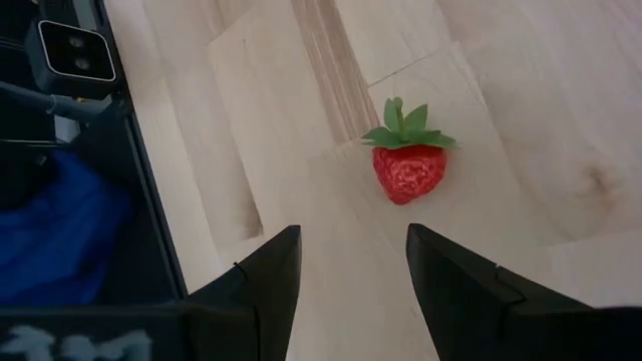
what is distance of the point at 174,144 to the camera
A: 13.8 centimetres B: 23.9 centimetres
=> B: 23.9 centimetres
So how much further back is the point at 320,191 than the point at 565,188, then?
A: 3.4 centimetres B: 5.5 centimetres
=> B: 5.5 centimetres
Give the depth of the red strawberry near 410,167 relative to the camera.
A: 20.2 centimetres B: 12.9 centimetres
=> B: 12.9 centimetres
Quick one: depth of the point at 367,53?
A: 55.2 centimetres B: 24.4 centimetres C: 36.7 centimetres D: 16.2 centimetres
=> D: 16.2 centimetres
Tell me how far into the scene the point at 400,94 sits, measured from the camera.
A: 15.6 centimetres B: 10.9 centimetres
=> A: 15.6 centimetres
For the point at 215,141 and the point at 507,109, which is farther from the camera?
A: the point at 507,109 B: the point at 215,141
=> B: the point at 215,141
What's the distance between the point at 174,144 and the point at 320,191?
A: 12.7 centimetres B: 6.6 centimetres
=> A: 12.7 centimetres
